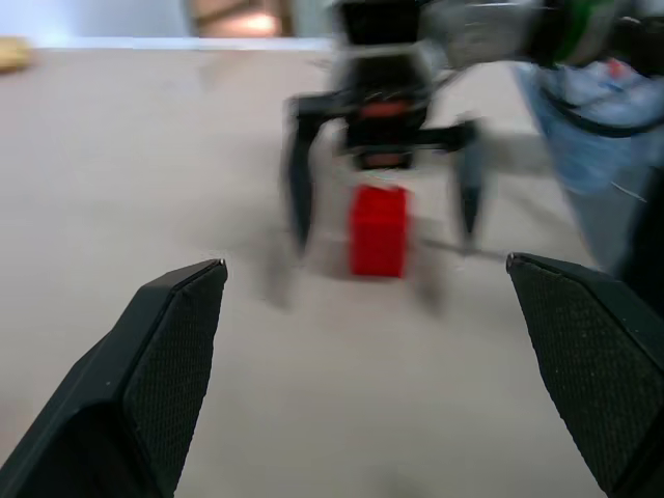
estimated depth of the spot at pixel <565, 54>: 10.9 inches.
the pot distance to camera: Not visible.
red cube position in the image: <378, 230>
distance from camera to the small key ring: Not visible.
